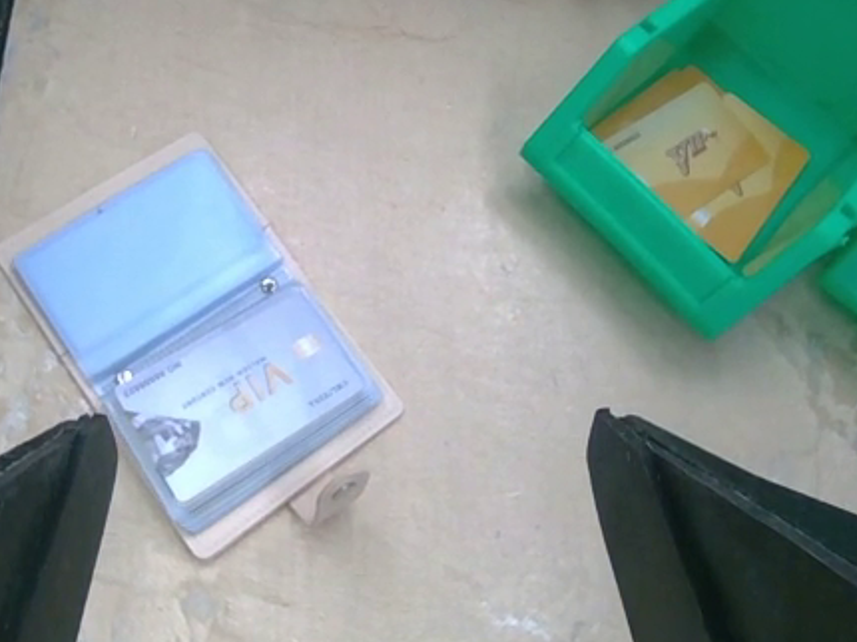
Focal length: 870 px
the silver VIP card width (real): 56 millimeters
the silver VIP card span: 88 millimeters
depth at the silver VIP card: 347 millimeters
